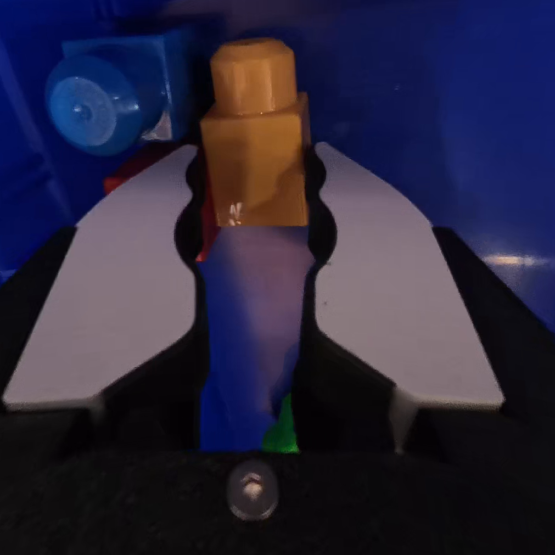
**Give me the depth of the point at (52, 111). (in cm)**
about 10.5 centimetres

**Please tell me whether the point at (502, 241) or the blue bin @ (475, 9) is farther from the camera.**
the point at (502, 241)

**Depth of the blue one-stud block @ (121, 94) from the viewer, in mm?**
about 101 millimetres

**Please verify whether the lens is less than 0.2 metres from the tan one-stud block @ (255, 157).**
yes

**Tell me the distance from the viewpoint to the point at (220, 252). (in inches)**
about 7.8 inches

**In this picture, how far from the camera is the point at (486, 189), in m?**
about 0.163 metres

